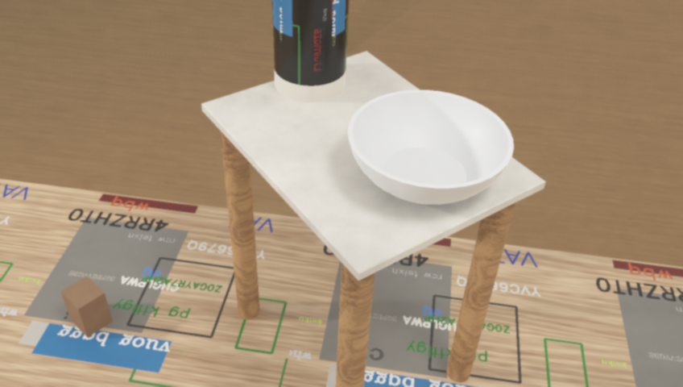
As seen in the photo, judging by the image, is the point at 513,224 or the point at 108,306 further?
the point at 513,224

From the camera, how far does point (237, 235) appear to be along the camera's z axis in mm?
610

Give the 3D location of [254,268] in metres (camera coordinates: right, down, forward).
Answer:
(-0.081, 0.071, 0.647)

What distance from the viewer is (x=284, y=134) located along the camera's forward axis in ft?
1.69

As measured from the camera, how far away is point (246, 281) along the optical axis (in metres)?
0.65

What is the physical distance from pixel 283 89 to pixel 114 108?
1891 millimetres

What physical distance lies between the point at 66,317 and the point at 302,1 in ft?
1.32

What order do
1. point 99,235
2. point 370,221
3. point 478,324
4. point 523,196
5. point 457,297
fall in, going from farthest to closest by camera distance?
point 99,235 → point 457,297 → point 478,324 → point 523,196 → point 370,221

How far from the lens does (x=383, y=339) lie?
673mm

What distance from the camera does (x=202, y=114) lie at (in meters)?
2.29

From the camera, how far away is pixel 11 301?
2.274ft

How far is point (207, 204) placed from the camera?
1.95 metres

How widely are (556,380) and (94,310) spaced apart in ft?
1.44

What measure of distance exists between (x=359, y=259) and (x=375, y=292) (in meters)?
0.31

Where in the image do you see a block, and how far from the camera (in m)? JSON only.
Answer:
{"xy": [87, 305], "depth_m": 0.643}

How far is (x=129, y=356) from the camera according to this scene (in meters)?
0.65

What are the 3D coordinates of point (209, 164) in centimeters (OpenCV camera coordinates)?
(-40.1, -8.9, 208.8)

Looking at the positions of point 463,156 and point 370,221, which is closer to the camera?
point 370,221
